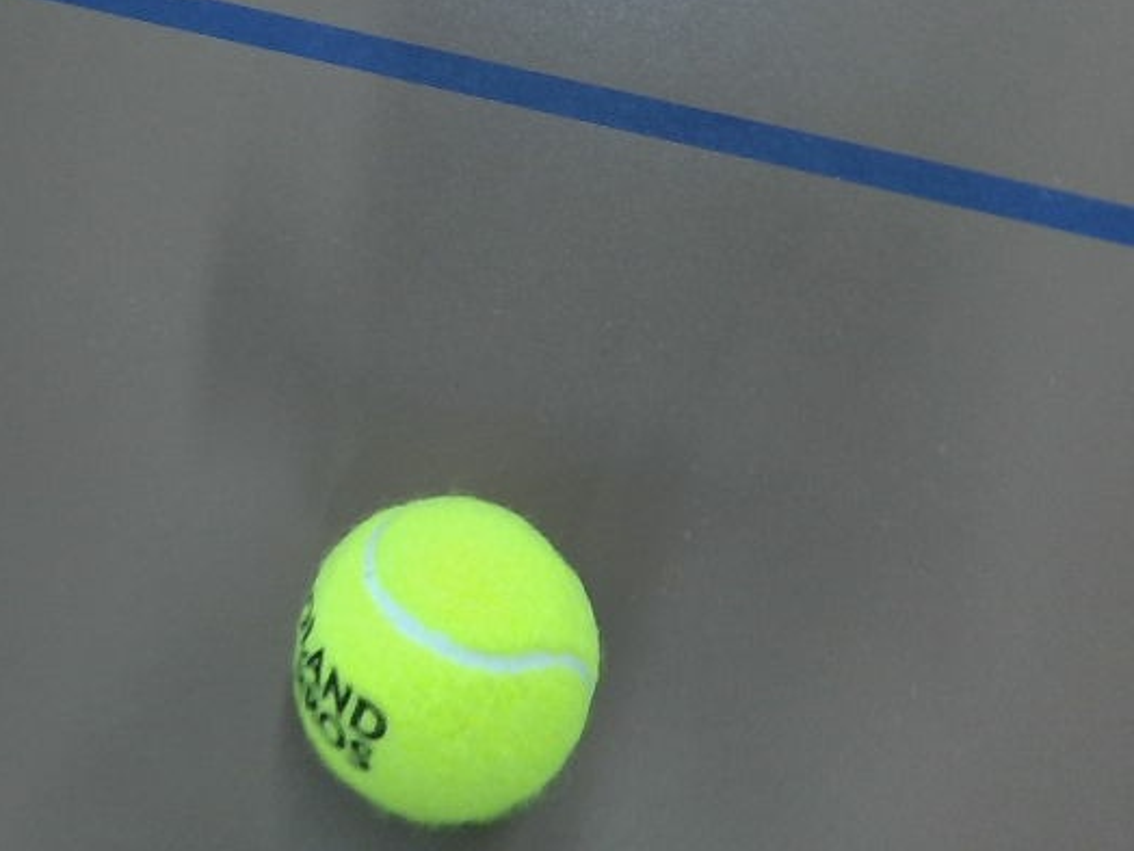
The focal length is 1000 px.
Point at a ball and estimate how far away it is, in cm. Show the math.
Position in the image: (446, 663)
Edge pixels: (394, 815), (498, 504)
Apparent size = sqrt((498 - 394)^2 + (815 - 504)^2) = 328 px
Real size: about 7.0 cm
Distance from the camera = focal length * real size / apparent size = 1000 * 7.0 / 328 = 21.3 cm
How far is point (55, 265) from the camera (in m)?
0.276
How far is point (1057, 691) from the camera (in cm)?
26.5
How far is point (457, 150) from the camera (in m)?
0.273
